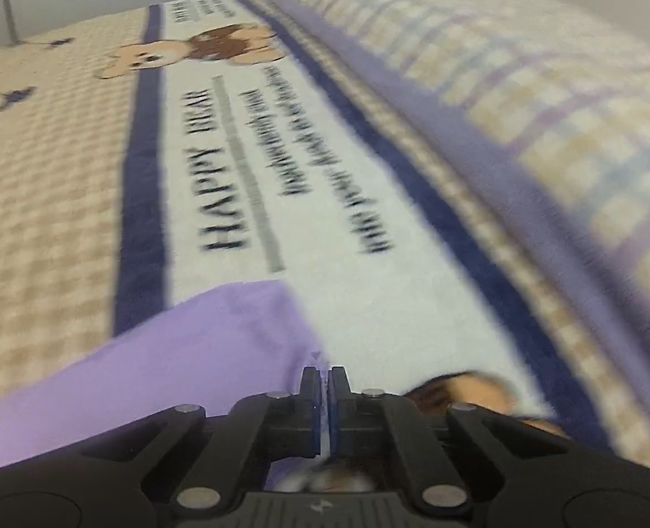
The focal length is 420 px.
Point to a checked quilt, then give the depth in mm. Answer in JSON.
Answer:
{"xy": [578, 118], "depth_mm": 223}

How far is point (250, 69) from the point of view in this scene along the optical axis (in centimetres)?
42.7

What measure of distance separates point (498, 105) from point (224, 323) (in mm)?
238

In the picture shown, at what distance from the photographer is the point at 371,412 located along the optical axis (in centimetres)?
9.9

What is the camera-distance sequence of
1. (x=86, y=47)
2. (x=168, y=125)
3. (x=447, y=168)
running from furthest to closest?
(x=86, y=47), (x=168, y=125), (x=447, y=168)

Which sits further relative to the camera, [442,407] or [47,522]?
[442,407]

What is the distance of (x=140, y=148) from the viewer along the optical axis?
309 mm

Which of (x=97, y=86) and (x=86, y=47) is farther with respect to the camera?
(x=86, y=47)

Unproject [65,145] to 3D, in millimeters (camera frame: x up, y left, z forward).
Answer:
(110, 237, 319)

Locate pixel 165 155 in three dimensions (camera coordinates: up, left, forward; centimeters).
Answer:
(8.5, 12.3, 30.1)

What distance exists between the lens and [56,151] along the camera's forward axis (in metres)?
0.31

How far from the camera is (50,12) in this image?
38.33 inches

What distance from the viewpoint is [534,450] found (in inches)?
2.78

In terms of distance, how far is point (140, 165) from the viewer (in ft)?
0.96

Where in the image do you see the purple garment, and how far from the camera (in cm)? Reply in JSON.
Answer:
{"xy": [192, 343], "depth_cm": 18.3}

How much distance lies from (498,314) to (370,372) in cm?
7.5

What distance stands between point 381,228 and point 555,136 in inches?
5.05

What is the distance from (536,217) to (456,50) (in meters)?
0.19

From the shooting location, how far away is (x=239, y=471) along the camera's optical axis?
64mm
